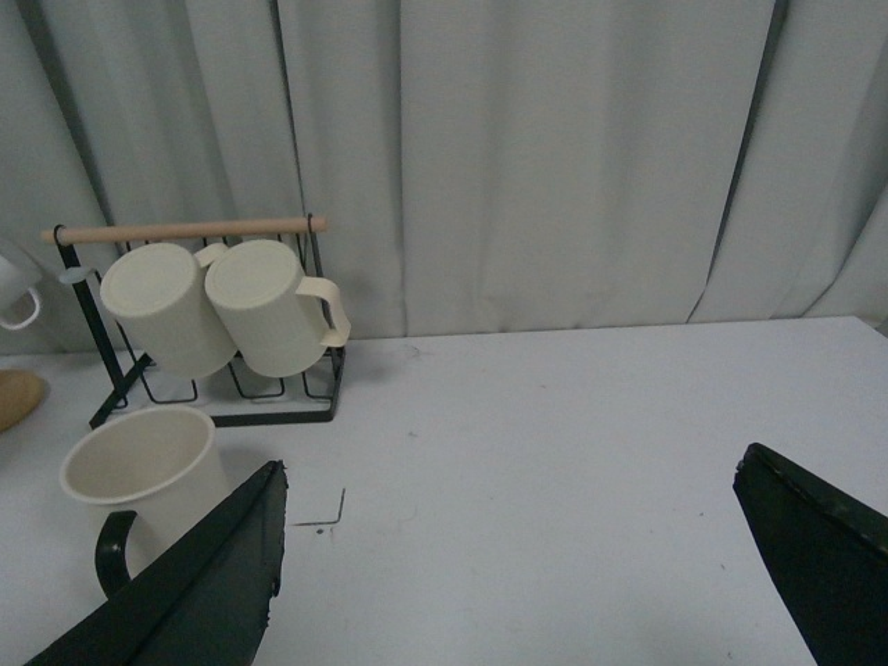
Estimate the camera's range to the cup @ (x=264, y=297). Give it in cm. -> 42.0 centimetres
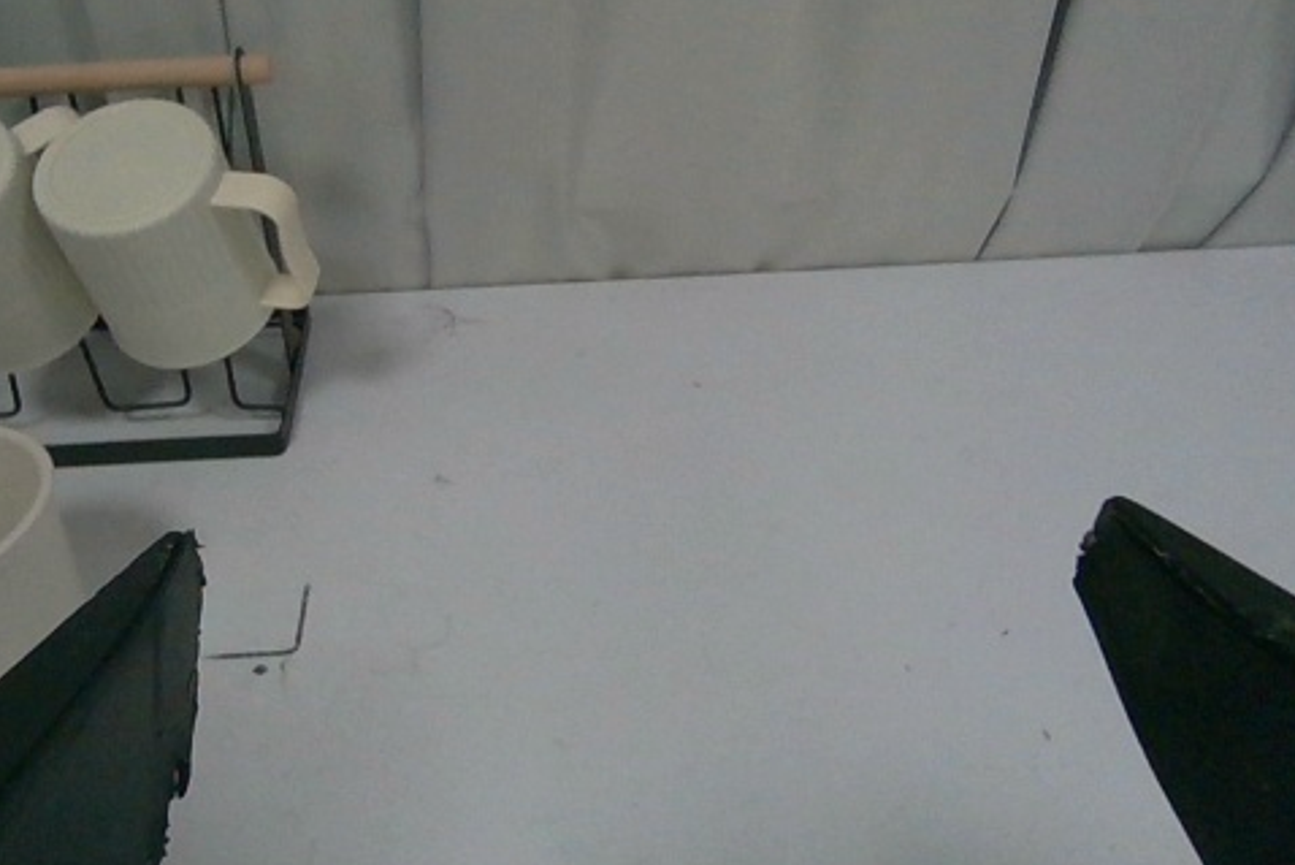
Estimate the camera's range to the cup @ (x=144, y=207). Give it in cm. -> 42.1 centimetres
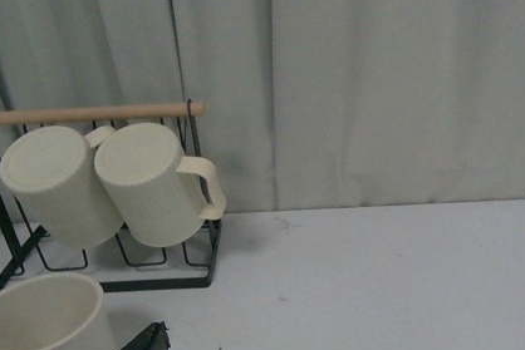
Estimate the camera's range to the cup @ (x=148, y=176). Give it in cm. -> 41.9 centimetres
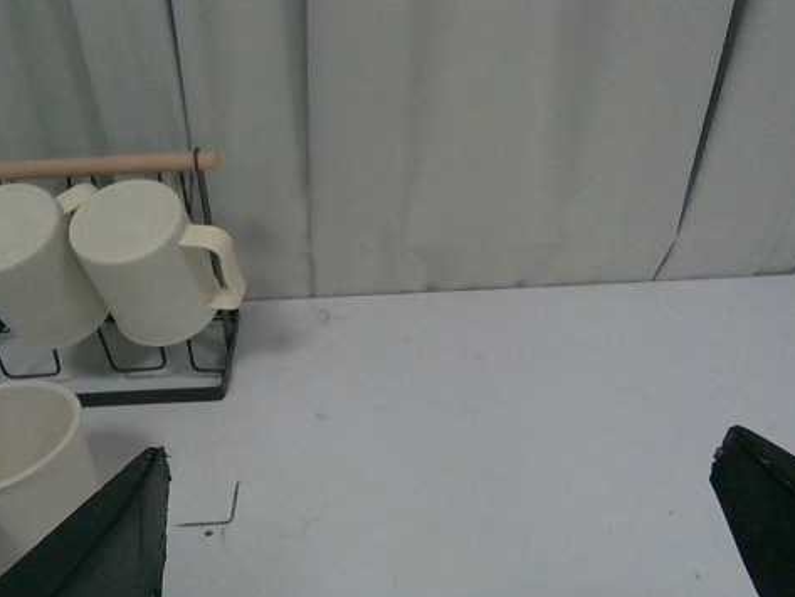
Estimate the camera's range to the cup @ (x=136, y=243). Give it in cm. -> 42.2 centimetres
